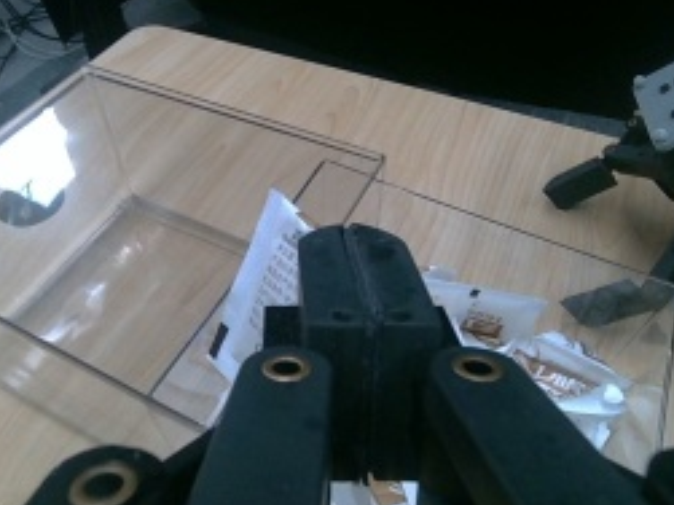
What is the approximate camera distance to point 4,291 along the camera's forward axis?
0.329 metres

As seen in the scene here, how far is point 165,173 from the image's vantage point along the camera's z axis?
0.363 m

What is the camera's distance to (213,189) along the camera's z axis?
1.156ft

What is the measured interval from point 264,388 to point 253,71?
1.571ft

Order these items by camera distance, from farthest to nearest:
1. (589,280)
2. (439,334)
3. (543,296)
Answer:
1. (543,296)
2. (589,280)
3. (439,334)

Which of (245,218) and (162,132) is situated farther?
(245,218)

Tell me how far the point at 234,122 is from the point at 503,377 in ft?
0.821

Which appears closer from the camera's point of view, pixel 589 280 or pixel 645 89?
pixel 589 280

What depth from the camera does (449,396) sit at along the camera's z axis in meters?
0.069

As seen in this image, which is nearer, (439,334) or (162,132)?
(439,334)

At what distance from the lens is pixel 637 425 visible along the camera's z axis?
24.7cm

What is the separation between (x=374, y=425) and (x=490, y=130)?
41.2 cm

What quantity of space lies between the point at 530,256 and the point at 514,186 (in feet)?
0.549

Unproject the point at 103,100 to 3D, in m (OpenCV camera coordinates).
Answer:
(-0.139, -0.090, 0.332)

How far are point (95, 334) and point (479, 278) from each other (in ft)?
0.715

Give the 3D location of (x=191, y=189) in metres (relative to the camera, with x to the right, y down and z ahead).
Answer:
(-0.093, -0.040, 0.364)

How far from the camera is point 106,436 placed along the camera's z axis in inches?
11.10

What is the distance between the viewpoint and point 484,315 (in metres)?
0.285

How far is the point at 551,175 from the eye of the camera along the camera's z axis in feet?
1.412

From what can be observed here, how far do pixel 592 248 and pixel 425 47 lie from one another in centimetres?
56.7

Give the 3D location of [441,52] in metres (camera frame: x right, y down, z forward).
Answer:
(0.151, -0.293, 0.859)

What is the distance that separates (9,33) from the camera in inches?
60.83

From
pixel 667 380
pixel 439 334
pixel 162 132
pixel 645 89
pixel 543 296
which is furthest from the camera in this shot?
pixel 162 132
